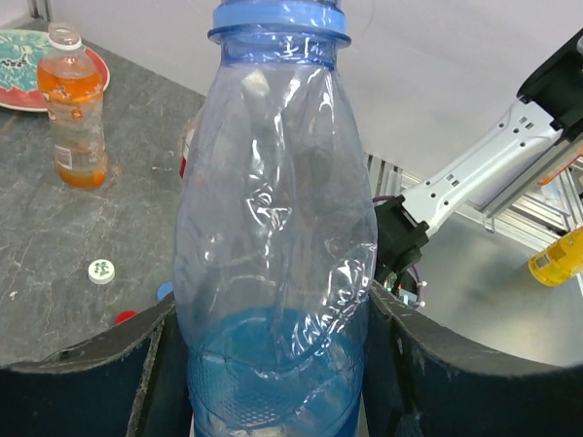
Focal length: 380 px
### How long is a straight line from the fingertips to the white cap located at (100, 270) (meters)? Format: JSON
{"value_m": 0.390}

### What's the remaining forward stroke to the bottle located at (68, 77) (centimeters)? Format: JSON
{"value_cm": 30.9}

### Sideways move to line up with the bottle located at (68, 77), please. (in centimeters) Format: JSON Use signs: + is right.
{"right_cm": -23.1}

